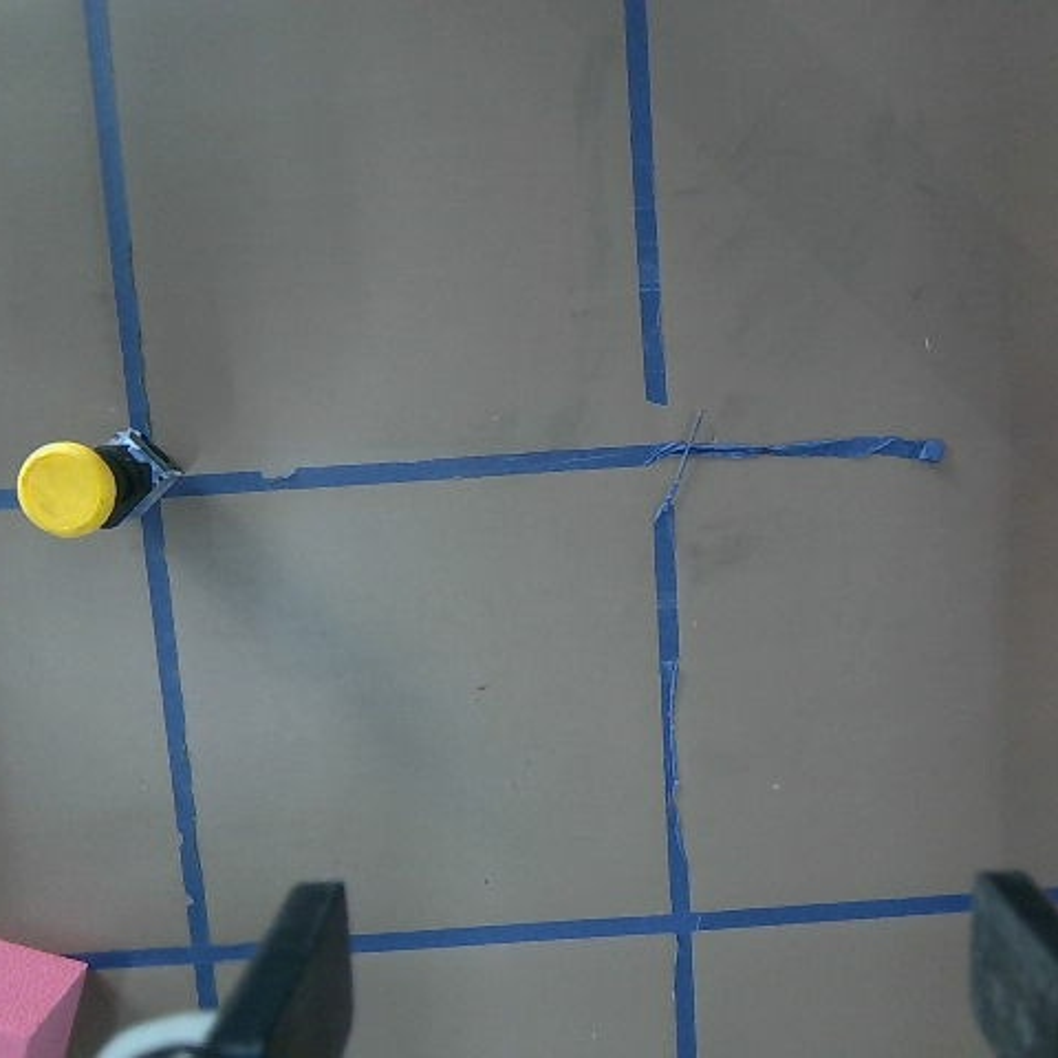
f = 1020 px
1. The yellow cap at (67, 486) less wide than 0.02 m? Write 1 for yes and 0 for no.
0
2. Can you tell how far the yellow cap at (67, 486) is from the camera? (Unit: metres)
~0.40 m
